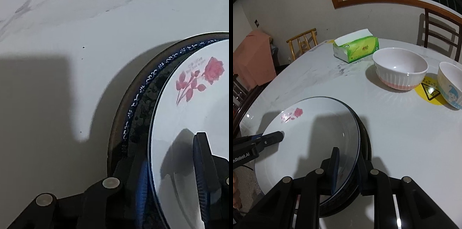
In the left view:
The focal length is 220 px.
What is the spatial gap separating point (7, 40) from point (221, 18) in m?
0.213

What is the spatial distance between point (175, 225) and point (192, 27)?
17.3 cm

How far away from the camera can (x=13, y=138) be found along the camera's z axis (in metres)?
0.156

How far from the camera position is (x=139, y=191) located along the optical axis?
81mm

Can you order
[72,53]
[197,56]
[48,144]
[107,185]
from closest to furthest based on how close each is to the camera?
[107,185], [197,56], [48,144], [72,53]

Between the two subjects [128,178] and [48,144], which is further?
[48,144]

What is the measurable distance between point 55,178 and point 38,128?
3.7 centimetres

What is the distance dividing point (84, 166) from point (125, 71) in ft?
0.258

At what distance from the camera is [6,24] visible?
0.193 meters

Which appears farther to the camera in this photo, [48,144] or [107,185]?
[48,144]

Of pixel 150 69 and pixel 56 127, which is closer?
pixel 150 69

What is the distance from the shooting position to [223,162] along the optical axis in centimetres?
8.9

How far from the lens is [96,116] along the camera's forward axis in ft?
0.529

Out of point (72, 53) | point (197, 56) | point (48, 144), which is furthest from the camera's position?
point (72, 53)

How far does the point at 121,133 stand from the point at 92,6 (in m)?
0.138

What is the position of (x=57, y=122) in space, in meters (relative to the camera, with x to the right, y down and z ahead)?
(-0.042, 0.007, 0.160)

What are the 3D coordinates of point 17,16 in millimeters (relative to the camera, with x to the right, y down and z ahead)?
(-103, -91, 195)

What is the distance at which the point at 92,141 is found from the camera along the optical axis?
6.11 inches

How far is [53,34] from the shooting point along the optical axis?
18.6cm

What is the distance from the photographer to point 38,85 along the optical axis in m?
0.170

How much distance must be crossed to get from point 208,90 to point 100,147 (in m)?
0.082

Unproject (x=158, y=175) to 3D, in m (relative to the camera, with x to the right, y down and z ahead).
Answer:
(0.019, 0.028, 0.097)

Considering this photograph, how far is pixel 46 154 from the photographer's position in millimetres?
153
